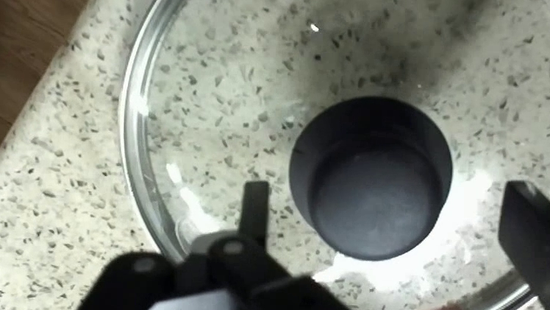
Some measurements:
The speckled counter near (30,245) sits 25 centimetres from the camera.
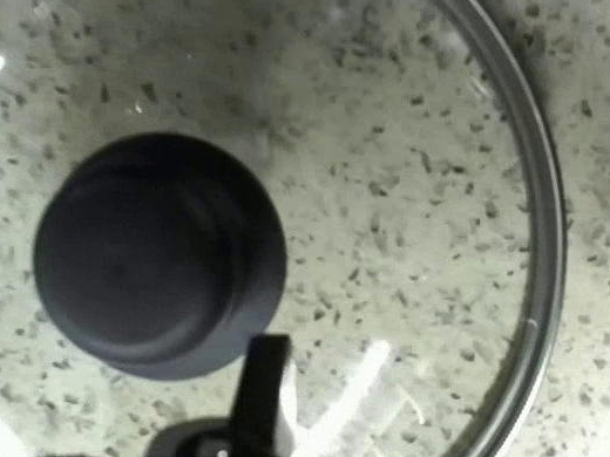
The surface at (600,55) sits 22 centimetres from the camera.
